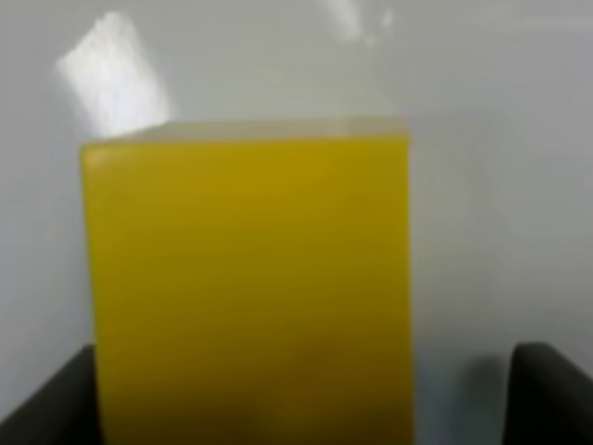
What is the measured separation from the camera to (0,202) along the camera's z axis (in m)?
0.13

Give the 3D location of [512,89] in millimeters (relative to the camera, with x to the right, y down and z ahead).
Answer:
(35, -22, 125)

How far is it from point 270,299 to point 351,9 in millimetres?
59

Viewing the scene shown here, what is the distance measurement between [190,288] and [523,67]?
70 millimetres

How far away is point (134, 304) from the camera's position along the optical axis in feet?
0.29

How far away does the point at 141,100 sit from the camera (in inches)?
5.09

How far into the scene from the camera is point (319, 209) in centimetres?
8.6

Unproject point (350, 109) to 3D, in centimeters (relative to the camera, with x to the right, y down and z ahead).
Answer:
(0.9, -1.9, 12.7)

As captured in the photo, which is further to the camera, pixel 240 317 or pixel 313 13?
pixel 313 13

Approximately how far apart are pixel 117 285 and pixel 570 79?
8.1cm

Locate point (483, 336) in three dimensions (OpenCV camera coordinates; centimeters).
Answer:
(3.2, 1.9, 13.1)

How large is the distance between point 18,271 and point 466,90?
3.28 inches

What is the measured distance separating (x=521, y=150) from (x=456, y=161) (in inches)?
0.41

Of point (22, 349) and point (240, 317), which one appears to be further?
point (22, 349)

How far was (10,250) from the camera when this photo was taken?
134 mm

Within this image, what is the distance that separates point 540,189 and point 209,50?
0.195 ft

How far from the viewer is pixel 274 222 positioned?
8.6 centimetres

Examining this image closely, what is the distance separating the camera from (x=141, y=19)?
0.13 m

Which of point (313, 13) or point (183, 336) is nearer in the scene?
point (183, 336)

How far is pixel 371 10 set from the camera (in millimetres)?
125

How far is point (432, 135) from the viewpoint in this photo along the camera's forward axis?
12.7 centimetres
